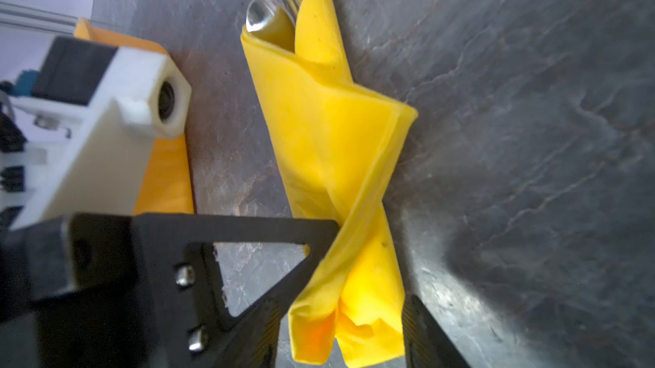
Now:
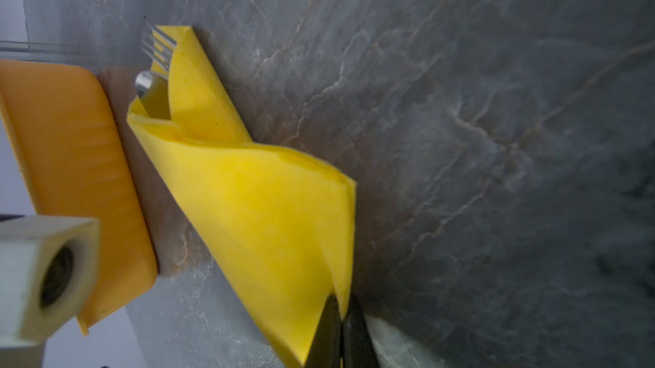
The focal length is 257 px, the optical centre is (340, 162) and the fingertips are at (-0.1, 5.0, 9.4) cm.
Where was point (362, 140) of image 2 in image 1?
[470, 123]
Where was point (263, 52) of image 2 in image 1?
[374, 40]
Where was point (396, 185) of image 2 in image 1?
[501, 165]
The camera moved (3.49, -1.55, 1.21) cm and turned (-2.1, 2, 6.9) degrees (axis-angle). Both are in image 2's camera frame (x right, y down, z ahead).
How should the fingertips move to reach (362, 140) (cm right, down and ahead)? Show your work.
Match in image 1: (470, 123)
Lens distortion: small
With the camera's turn undone = (470, 123) rotated by (2.1, -2, -6.9) degrees = (454, 99)
Shift in x = 454 - 362 = 92 px
Pixels from centre = 454 - 340 = 114 px
Depth = (focal length · move right - pixels from centre · move ahead) / shift = (257 · 3.49 - 114 · 1.21) / 92 = (896.93 - 137.94) / 92 = 758.99 / 92 = 8.2 cm
Right of the camera = (x - centre x) · depth / focal length = (362 - 340) · 8.2 / 257 = 0.7 cm
Down from the camera = (y - centre y) · depth / focal length = (140 - 162) · 8.2 / 257 = -0.7 cm
From the fingertips = (right, down, depth) - fingertips = (0.7, -0.7, 8.2) - (-0.1, 5.0, 9.4) = (0.8, -5.7, -1.2) cm
Would closing now pinch that exact spot? no
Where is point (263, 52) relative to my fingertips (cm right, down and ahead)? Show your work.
Match in image 1: (374, 40)
Lens distortion: small
With the camera's turn undone = (374, 40) rotated by (2.1, -2, -6.9) degrees = (350, 26)
Shift in x = 350 - 263 = 87 px
Pixels from centre = 350 - 340 = 10 px
Depth = (focal length · move right - pixels from centre · move ahead) / shift = (257 · 3.49 - 10 · 1.21) / 87 = (896.93 - 12.1) / 87 = 884.83 / 87 = 10.2 cm
Right of the camera ≈ -3.1 cm
Down from the camera ≈ -4.1 cm
From the fingertips = (right, down, depth) - fingertips = (-3.1, -4.1, 10.2) - (-0.1, 5.0, 9.4) = (-3.0, -9.1, 0.8) cm
Would closing now pinch that exact spot? no
